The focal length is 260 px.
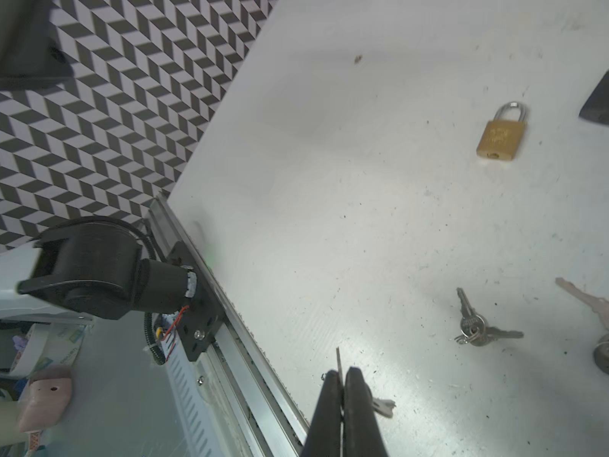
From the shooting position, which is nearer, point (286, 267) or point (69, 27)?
point (286, 267)

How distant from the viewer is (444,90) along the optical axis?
0.225 metres

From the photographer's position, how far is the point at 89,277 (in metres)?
0.269

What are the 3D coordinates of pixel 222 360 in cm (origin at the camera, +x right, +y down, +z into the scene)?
(-9.3, 14.6, 30.3)

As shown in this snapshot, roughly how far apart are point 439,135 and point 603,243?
5.30 inches

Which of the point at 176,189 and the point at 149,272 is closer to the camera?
the point at 149,272

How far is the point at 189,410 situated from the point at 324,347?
0.664 ft

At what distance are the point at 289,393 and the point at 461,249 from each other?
18.7 cm

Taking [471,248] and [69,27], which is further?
[69,27]

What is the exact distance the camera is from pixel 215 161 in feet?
1.596

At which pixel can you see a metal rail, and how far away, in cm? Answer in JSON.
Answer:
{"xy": [238, 328], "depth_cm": 29.8}

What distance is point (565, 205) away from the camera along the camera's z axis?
139 mm

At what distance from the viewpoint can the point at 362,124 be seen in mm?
279

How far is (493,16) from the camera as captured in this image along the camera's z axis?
0.219 meters

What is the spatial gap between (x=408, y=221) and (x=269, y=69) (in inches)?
15.78

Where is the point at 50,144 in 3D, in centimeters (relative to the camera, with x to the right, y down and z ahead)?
(-43.1, -13.3, 51.2)

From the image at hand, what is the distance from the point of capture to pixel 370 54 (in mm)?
311

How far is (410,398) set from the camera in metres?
0.160
